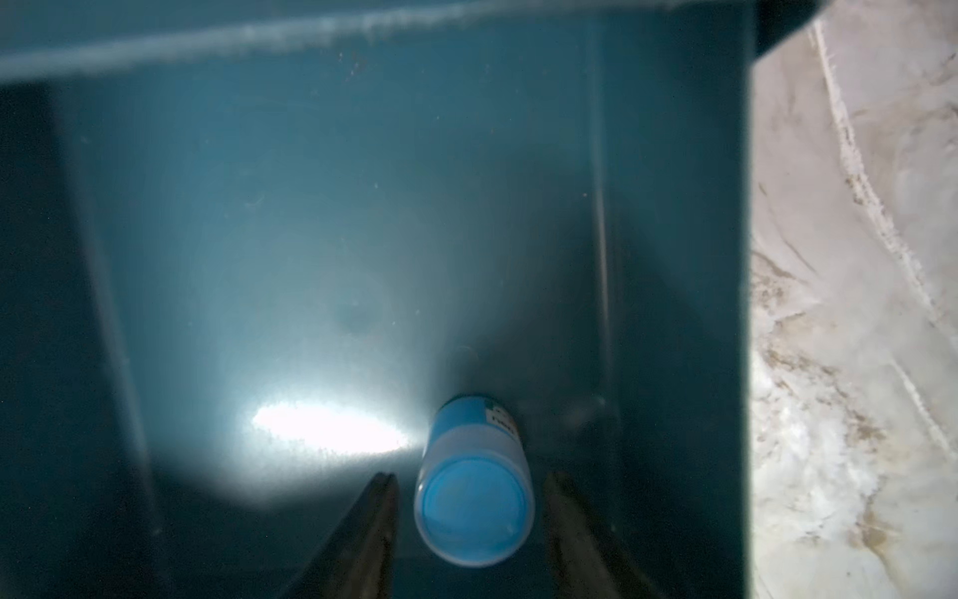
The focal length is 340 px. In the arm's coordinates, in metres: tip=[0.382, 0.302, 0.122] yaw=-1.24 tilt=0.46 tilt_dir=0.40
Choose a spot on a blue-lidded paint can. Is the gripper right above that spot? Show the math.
Blue-lidded paint can: at (474, 506)
Going straight down, the gripper lands at: (474, 489)
Gap right in the picture ≈ -0.001 m
Gap up in the picture ≈ -0.002 m
Picture right, in the arm's axes = (cos(yaw), sin(yaw)) = (cos(-1.24), sin(-1.24)) = (0.325, -0.946)
Picture up, in the arm's axes = (-sin(yaw), cos(yaw)) = (0.946, 0.325)
Move = gap right × picture right + gap up × picture up = -0.001 × (0.325, -0.946) + (-0.002) × (0.946, 0.325) = (-0.002, 0.000) m
New position = tip + move = (0.382, 0.302) + (-0.002, 0.000) = (0.380, 0.302) m
Distance to move = √((-0.002)² + 0.000²) = 0.002 m
Lined up (within 0.02 m)? 0.002 < 0.02, so yes
